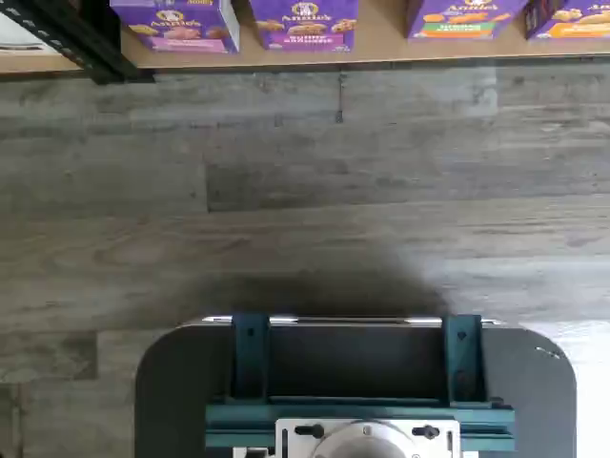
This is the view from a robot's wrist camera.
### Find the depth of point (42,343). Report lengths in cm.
Somewhere near 99.7 centimetres.

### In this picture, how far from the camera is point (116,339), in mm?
Depth: 994 millimetres.

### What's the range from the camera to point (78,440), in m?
Depth: 0.991 metres.

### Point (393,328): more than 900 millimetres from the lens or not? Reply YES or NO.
NO

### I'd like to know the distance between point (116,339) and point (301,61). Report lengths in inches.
Around 22.1 inches.

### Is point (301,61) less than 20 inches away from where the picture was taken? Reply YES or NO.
NO

